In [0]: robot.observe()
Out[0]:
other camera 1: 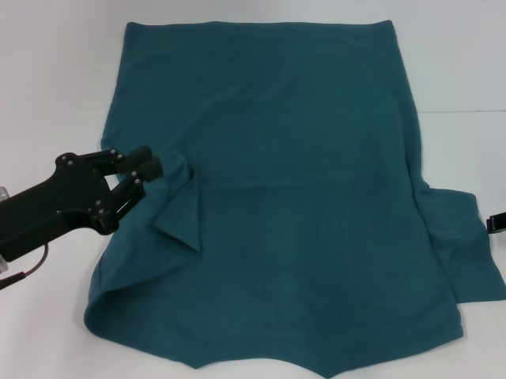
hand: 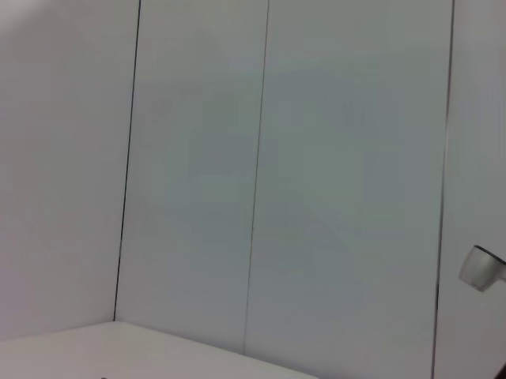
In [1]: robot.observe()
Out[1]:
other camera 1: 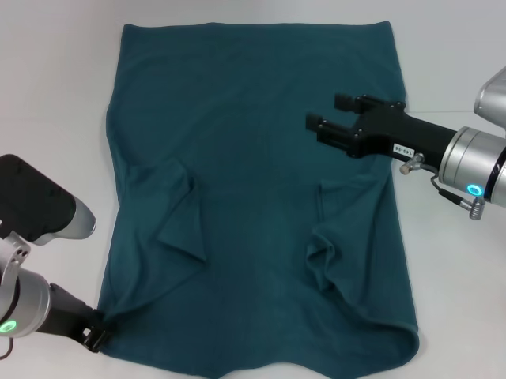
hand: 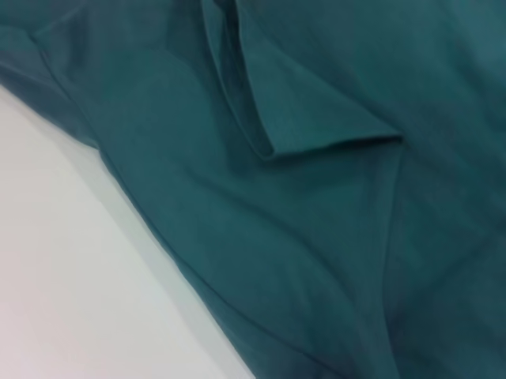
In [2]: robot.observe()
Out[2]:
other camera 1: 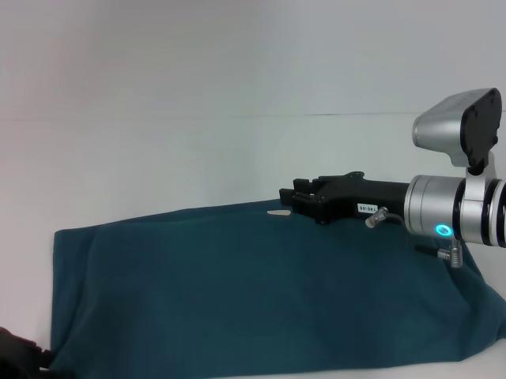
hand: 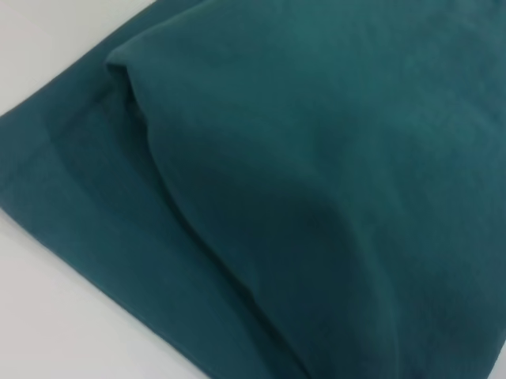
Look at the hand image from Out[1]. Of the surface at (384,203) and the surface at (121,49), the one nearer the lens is the surface at (384,203).
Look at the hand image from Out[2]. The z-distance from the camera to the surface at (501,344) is 0.224 m.
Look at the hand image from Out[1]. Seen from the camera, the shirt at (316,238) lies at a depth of 0.224 m.
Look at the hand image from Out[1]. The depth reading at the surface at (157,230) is 0.225 m.
